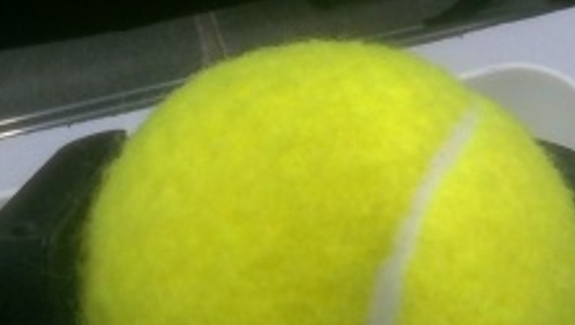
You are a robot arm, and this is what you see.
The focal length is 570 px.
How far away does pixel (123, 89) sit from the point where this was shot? approximately 127 centimetres
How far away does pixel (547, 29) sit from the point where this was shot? approximately 37 centimetres
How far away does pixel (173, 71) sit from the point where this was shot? approximately 130 centimetres
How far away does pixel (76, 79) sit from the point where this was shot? approximately 129 centimetres
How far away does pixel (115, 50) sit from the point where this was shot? approximately 135 centimetres
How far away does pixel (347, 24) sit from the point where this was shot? approximately 143 centimetres
